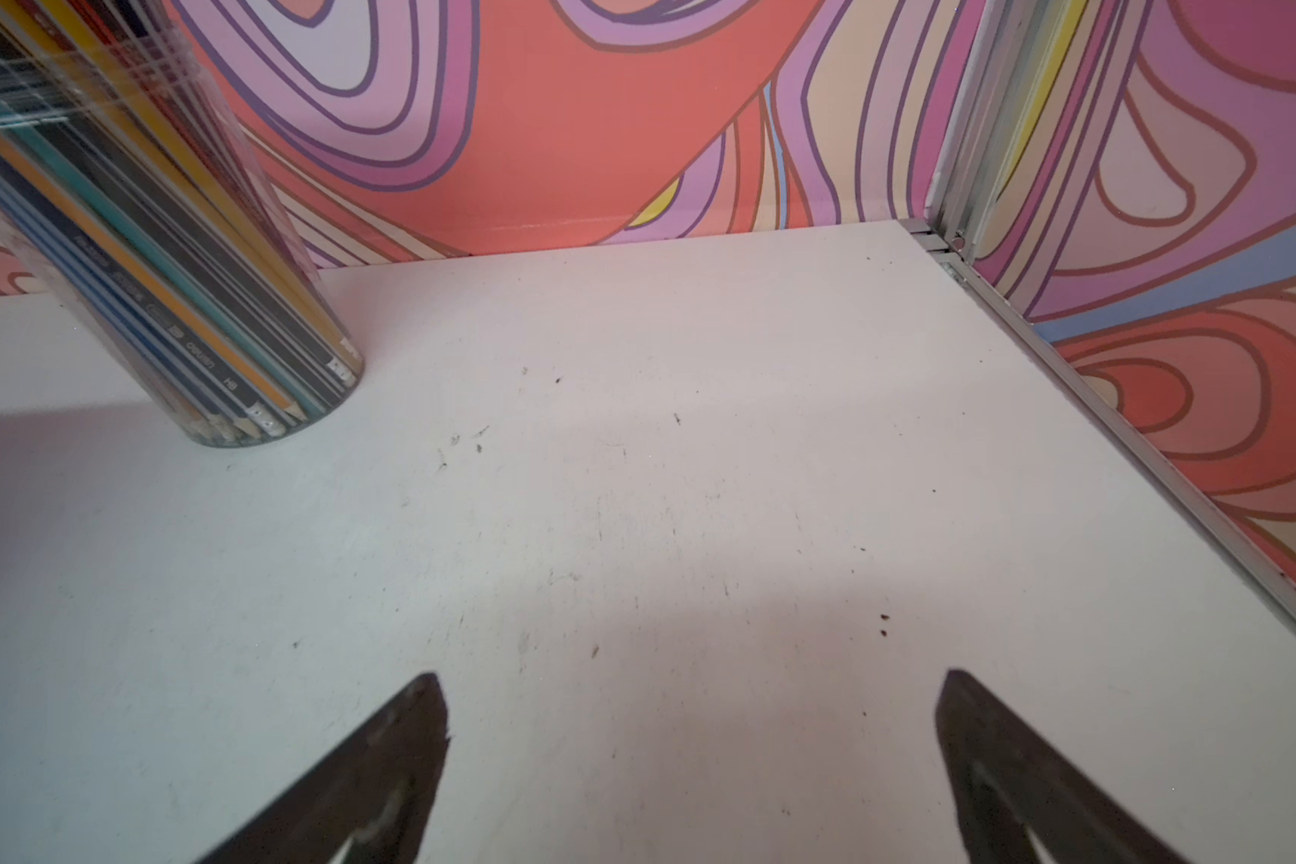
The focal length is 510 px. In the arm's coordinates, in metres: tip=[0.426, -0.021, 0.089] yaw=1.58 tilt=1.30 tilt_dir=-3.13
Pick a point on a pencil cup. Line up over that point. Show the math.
Pencil cup: at (176, 270)
Where the gripper would land: (697, 812)
Error right in the picture ≈ -0.209 m
Error up in the picture ≈ 0.145 m
Picture right, in the arm's axes = (cos(yaw), sin(yaw)) = (cos(1.58), sin(1.58)) = (-0.009, 1.000)
Picture up, in the arm's axes = (-sin(yaw), cos(yaw)) = (-1.000, -0.009)
Move = error right * picture right + error up * picture up = -0.209 * (-0.009, 1.000) + 0.145 * (-1.000, -0.009) = (-0.143, -0.210) m
Goal = tip + move = (0.426, -0.021) + (-0.143, -0.210) = (0.283, -0.231) m
Distance to move = sqrt((-0.143)^2 + (-0.210)^2) = 0.254 m
Lined up before the move (within 0.02 m)? 0.254 >= 0.02, so no
